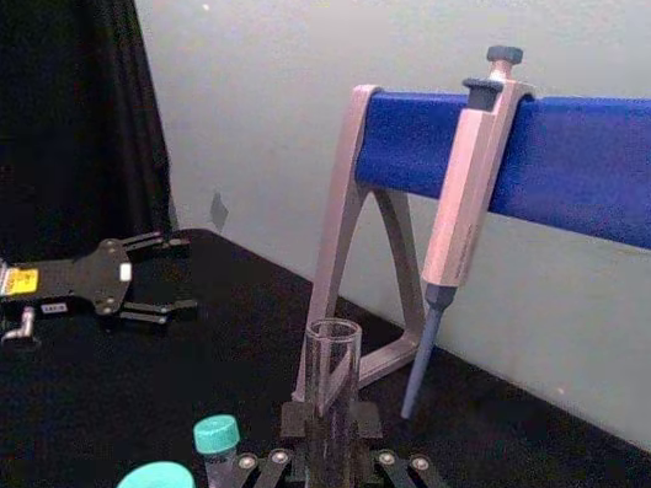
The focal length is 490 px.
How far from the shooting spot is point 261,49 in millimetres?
646

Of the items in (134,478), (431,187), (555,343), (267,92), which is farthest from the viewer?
(267,92)

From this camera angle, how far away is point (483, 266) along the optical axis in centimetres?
46.0

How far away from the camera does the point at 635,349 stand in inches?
14.69

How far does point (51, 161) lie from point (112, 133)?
12.7cm

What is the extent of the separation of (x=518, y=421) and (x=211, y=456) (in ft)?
0.951

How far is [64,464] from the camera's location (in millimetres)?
372

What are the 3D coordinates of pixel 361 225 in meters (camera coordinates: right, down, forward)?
(0.042, -0.022, 0.583)

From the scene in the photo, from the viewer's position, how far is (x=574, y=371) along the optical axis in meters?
0.415

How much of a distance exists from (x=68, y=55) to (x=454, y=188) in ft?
2.839

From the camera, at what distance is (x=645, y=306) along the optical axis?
361mm

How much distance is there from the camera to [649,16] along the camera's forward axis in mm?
317

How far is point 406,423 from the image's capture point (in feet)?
1.360

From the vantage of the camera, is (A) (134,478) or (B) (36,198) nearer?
(A) (134,478)

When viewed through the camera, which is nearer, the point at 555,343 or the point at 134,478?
the point at 134,478

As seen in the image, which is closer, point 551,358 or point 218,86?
point 551,358

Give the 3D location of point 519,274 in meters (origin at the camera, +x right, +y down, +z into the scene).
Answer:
(0.172, 0.028, 0.433)

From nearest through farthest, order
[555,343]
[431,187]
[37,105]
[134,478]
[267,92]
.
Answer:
[134,478], [431,187], [555,343], [267,92], [37,105]

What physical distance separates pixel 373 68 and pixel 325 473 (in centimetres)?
44.5

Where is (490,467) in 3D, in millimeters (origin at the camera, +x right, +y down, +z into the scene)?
(126, 171, 366)

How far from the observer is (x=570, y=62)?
35.8 cm

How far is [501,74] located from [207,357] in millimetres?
397

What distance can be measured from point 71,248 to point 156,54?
41.5 centimetres
